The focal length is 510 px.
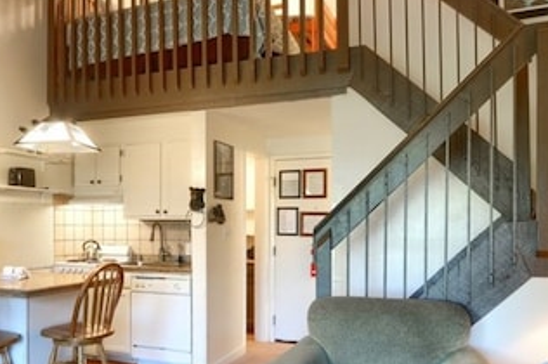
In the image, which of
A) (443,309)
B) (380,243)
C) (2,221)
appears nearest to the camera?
(443,309)

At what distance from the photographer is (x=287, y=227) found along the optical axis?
5341 mm

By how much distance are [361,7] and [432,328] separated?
8.49ft

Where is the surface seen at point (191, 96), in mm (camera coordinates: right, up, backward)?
(-660, 659, -4023)

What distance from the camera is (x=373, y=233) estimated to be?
3.49 m

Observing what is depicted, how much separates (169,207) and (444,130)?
102 inches

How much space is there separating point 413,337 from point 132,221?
3228 mm

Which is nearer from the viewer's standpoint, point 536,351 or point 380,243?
point 536,351

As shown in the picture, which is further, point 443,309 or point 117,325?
point 117,325

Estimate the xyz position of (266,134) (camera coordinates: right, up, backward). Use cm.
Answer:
(-11, 47, -532)

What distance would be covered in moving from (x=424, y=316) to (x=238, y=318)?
8.13ft

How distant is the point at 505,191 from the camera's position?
3.27 meters

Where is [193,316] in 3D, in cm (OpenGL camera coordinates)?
(-68, -112, -415)

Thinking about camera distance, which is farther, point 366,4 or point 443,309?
point 366,4

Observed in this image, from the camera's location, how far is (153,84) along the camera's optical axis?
4132mm

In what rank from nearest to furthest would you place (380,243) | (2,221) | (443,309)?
(443,309), (380,243), (2,221)

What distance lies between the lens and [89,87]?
438cm

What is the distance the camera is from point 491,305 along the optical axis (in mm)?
2707

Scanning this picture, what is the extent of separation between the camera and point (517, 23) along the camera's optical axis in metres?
3.20

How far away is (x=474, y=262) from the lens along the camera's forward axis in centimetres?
276

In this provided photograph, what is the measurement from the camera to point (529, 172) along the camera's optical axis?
2913mm

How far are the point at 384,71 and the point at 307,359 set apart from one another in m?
2.07

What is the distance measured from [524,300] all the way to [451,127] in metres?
0.98
